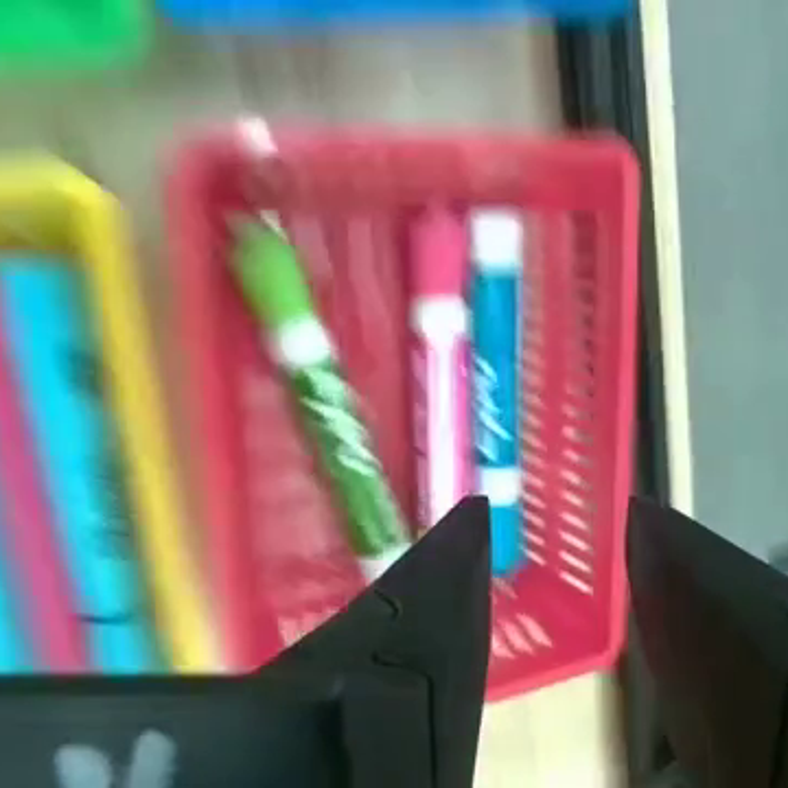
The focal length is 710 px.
What is the Euclidean distance from the gripper fingertips to the yellow bin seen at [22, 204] (cm)?
=> 11.8
How far is the blue marker seen at [495, 226] displaced sideways from the gripper fingers (cm)?
=> left: 0.9
How far does the hand need to go straight ahead to be even with the blue marker seen at [495, 226] (cm)?
=> 11.9
